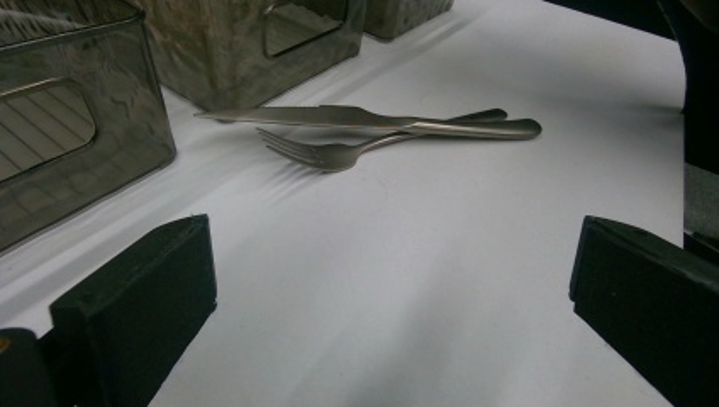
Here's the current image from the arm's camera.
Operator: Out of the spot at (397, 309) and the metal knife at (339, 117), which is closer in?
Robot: the spot at (397, 309)
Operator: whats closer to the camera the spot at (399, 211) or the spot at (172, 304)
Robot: the spot at (172, 304)
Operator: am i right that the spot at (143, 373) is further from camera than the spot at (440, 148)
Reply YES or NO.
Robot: NO
